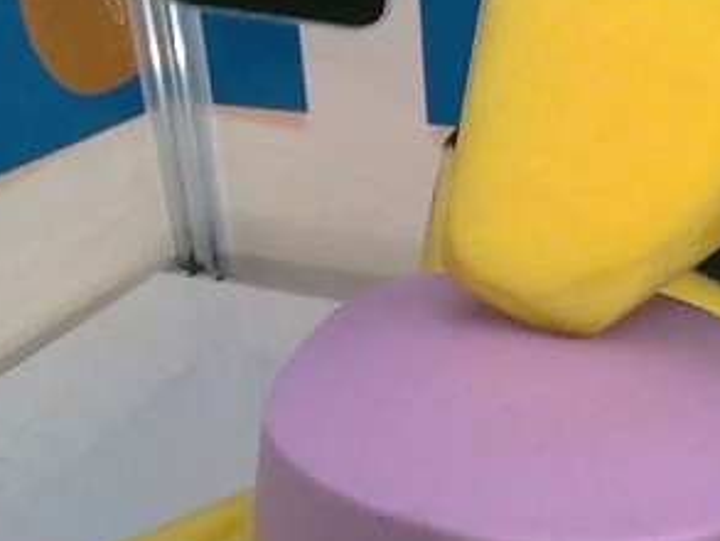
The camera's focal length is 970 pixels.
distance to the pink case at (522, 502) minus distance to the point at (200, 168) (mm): -828
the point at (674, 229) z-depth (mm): 73
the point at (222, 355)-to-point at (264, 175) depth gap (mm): 143
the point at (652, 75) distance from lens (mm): 70
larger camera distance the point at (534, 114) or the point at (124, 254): point at (124, 254)
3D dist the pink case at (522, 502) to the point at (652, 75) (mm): 33
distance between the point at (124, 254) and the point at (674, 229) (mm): 823
